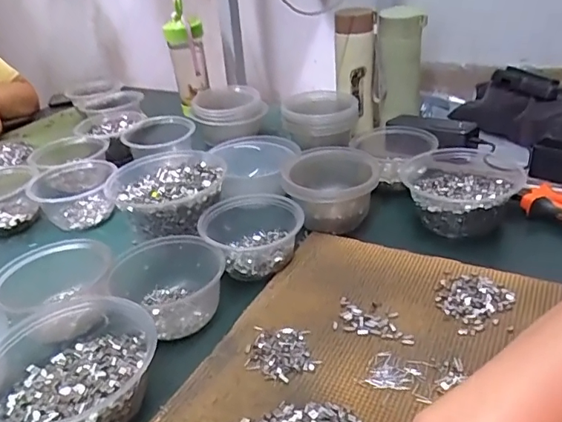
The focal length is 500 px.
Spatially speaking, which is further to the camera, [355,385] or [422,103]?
[422,103]

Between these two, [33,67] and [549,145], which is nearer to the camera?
[549,145]

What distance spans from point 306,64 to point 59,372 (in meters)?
0.830

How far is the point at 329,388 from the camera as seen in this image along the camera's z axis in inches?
15.73

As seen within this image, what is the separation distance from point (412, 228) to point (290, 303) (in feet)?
0.645

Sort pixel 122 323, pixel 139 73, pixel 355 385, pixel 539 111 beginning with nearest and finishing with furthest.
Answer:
pixel 355 385 < pixel 122 323 < pixel 539 111 < pixel 139 73

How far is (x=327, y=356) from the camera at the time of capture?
0.431 metres

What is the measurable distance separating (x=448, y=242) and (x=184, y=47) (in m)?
0.606

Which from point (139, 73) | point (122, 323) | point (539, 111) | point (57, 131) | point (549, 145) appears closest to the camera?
point (122, 323)

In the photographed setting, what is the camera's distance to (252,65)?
3.634 feet

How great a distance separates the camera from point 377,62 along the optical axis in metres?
0.768

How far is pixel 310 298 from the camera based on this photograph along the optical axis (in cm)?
49.2

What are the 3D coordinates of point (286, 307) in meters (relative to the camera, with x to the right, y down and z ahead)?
(0.006, 0.093, 0.483)

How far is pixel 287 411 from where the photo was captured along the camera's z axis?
38.1 cm

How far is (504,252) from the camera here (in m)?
0.581

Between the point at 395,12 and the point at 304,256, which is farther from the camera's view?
the point at 395,12

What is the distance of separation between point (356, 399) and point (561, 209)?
1.136 ft

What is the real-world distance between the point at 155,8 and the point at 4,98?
0.388 metres

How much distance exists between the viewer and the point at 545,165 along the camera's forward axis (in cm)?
62.8

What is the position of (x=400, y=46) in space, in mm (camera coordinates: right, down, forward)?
(178, -244, 744)

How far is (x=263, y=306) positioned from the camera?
489 millimetres

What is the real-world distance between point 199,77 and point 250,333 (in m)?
0.624

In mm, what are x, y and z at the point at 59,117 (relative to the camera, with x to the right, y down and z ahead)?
(-461, -196, 1043)
